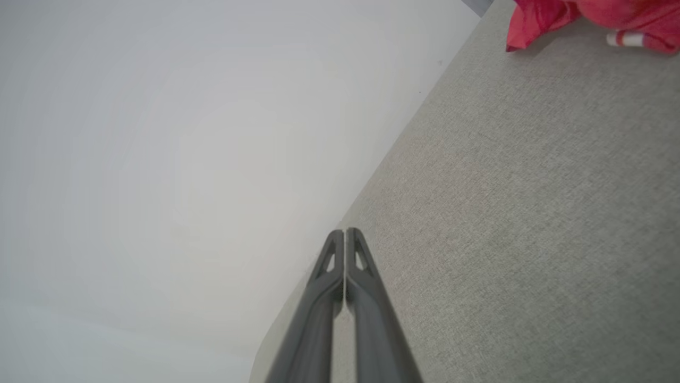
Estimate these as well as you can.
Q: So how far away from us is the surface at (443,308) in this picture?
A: Maybe 19.6 centimetres.
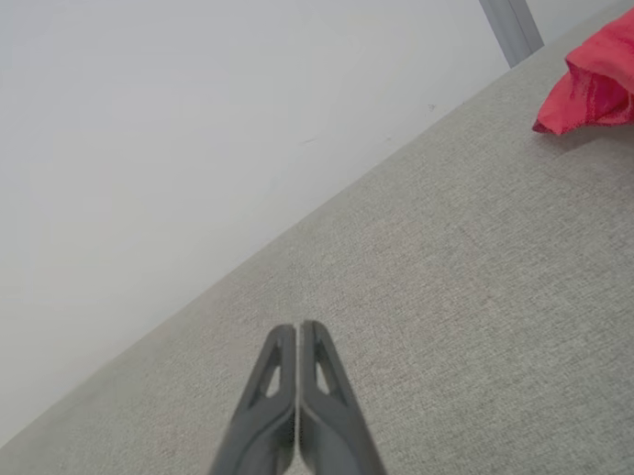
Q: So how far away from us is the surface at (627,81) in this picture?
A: Maybe 22.9 centimetres.
